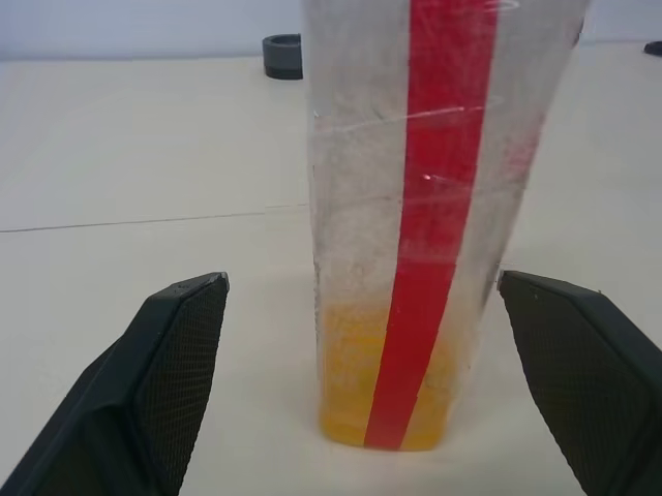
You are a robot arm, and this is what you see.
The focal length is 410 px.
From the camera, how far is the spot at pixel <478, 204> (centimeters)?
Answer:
The spot at pixel <478, 204> sits about 8.5 centimeters away.
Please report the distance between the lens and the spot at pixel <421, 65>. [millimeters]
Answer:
The spot at pixel <421, 65> sits about 70 millimeters away.
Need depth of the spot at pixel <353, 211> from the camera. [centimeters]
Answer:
8.8 centimeters.
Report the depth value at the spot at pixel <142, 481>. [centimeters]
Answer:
About 6.2 centimeters from the camera.
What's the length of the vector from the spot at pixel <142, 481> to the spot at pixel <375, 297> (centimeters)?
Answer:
It comes to 5.6 centimeters.
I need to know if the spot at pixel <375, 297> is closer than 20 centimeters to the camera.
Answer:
yes
